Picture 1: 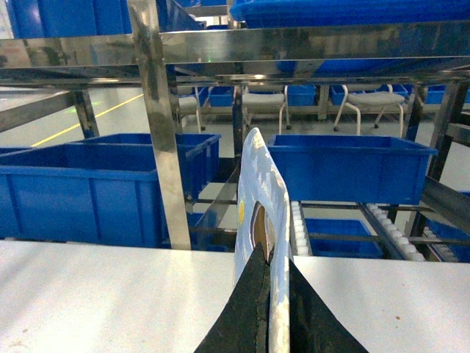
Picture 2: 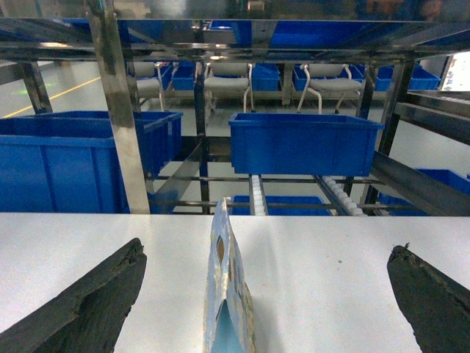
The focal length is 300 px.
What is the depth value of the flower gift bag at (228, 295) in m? About 0.215 m from the camera.
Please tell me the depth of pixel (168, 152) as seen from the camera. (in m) About 1.036 m.
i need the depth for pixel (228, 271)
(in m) 0.223 m, roughly.
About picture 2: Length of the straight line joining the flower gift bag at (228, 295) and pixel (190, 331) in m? About 0.162 m apart.
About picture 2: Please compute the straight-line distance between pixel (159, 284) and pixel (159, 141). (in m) Approximately 0.594 m.
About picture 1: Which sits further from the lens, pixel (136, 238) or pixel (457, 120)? Pixel (457, 120) is further.
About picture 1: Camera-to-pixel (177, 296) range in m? The depth is 0.440 m.
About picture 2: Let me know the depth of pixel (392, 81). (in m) It's about 1.084 m away.
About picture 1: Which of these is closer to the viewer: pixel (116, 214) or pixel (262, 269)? Should be pixel (262, 269).
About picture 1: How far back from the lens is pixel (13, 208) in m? Approximately 0.641 m.
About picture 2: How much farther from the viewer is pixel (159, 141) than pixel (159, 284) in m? 0.513 m behind.
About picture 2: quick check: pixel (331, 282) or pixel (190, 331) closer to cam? Pixel (190, 331) is the nearer one.
